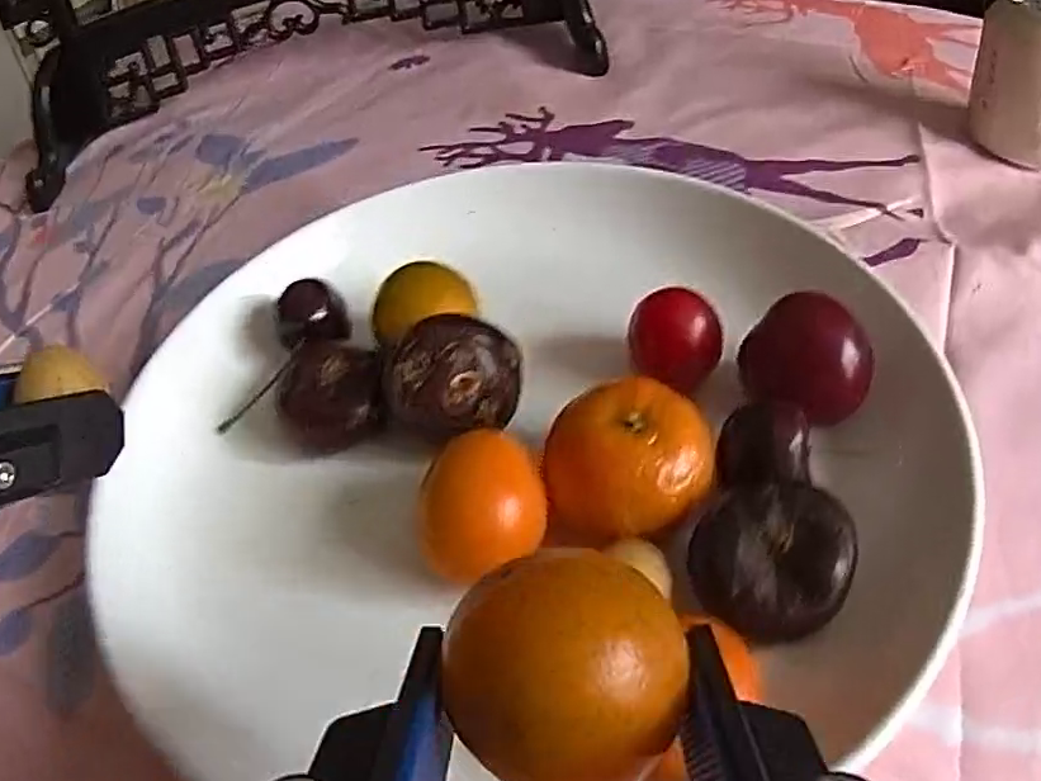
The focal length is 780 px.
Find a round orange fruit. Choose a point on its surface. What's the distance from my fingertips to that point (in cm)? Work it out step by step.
Where the fingertips would meet: at (578, 668), depth ≈ 12.9 cm
Round orange fruit: at (479, 491), depth ≈ 19.0 cm
Forward = object depth - fingertip depth = 19.0 - 12.9 = 6.1 cm
Right of the fingertips ≈ -2.4 cm
Down from the fingertips ≈ -2.7 cm
Straight-line distance = √(forward² + right² + down²) = √(6.1² + (-2.4)² + (-2.7)²) = 7.1 cm
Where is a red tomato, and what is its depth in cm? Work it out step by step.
Pixel: (677, 331)
Opposite edges: (631, 315), (720, 356)
Span in pixels = √((720 - 631)² + (356 - 315)²) = 98 px
Physical span ≈ 3.0 cm
Depth = focal length · physical span / span in pixels = 780 · 3.0 / 98 = 23.9 cm
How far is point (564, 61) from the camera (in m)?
0.446
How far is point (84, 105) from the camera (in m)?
0.432
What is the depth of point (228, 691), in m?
0.184
